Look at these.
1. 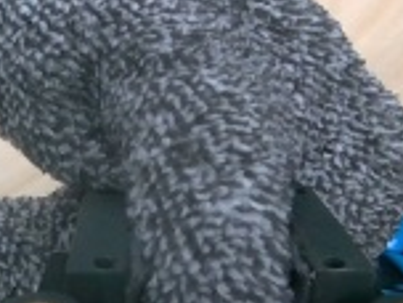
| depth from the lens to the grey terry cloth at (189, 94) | 3.4 inches |
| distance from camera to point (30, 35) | 3.6 inches |
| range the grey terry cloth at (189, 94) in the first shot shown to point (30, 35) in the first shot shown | 1.1 inches |
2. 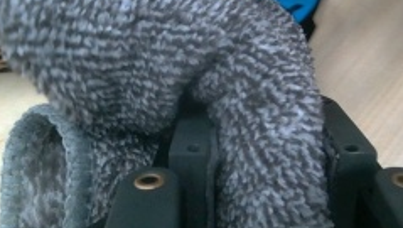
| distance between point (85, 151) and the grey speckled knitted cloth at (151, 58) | 1.0 inches |
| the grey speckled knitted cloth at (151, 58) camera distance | 2.8 inches |
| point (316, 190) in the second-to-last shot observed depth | 3.9 inches |
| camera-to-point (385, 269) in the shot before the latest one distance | 7.7 inches |
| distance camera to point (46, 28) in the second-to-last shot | 3.5 inches |
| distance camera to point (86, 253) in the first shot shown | 3.0 inches |
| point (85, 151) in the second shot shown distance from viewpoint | 3.1 inches |
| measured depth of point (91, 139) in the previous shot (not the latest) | 3.8 inches |
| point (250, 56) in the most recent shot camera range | 2.9 inches |
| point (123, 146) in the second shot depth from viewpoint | 3.2 inches |
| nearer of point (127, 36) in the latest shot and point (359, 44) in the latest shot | Point (127, 36) in the latest shot |
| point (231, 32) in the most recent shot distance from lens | 2.9 inches |
